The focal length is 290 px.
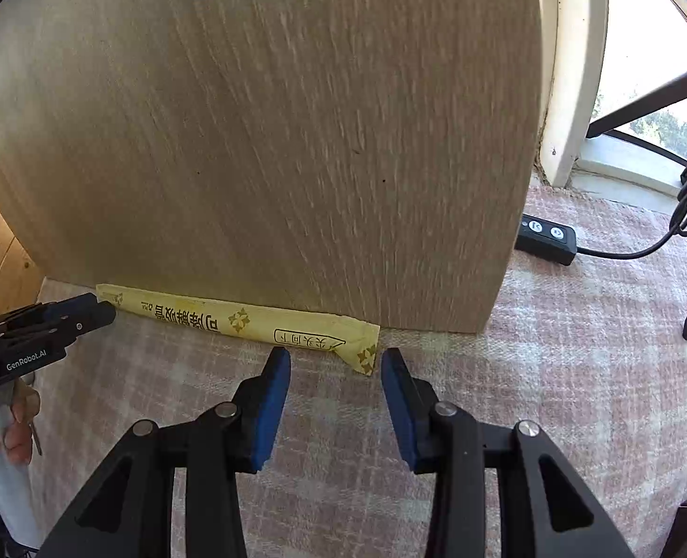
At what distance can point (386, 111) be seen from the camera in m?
0.064

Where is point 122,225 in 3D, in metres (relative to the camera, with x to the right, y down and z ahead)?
(-0.120, -0.029, 0.122)

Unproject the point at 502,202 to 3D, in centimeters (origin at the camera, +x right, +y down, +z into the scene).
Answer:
(4.7, -2.2, 7.4)

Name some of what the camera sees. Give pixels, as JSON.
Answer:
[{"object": "black cable remote", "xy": [546, 239]}]

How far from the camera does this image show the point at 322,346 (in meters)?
0.134

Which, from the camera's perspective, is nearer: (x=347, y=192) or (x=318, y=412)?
(x=347, y=192)

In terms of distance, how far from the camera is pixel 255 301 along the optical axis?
14.4cm

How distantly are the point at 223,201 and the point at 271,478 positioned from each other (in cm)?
12.5

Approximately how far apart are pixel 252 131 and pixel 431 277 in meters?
0.079

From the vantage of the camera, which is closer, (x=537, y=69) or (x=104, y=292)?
(x=537, y=69)

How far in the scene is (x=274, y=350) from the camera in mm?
112

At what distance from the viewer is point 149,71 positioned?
0.058 metres

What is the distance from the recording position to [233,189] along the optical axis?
0.092 metres

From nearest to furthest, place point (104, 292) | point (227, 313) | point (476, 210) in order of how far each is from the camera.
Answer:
1. point (476, 210)
2. point (227, 313)
3. point (104, 292)

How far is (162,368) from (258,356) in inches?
2.88

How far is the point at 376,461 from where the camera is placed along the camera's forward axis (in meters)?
0.108

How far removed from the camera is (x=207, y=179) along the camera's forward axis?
90 millimetres
